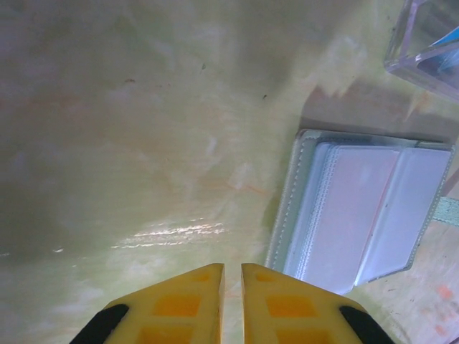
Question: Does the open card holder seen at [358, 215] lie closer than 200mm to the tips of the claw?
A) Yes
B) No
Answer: A

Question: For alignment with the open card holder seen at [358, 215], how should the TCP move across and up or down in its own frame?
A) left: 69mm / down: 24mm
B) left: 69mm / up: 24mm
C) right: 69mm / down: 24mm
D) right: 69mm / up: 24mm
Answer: C

